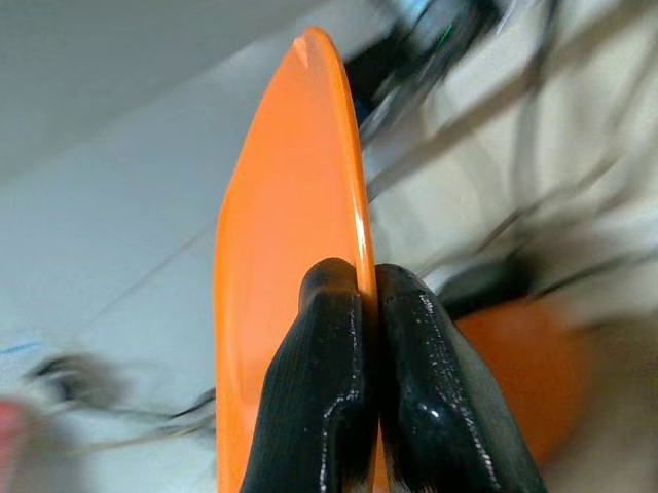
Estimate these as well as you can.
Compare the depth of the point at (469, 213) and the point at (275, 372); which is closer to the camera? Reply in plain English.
Closer: the point at (275, 372)

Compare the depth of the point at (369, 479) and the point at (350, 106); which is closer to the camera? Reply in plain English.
Closer: the point at (369, 479)

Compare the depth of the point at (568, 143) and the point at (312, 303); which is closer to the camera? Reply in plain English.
Closer: the point at (312, 303)

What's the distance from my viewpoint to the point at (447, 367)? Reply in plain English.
Close to 61 millimeters.

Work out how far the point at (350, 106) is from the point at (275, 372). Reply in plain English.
It comes to 62 millimeters.

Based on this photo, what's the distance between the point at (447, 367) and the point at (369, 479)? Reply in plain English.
About 21 millimeters, straight-line.

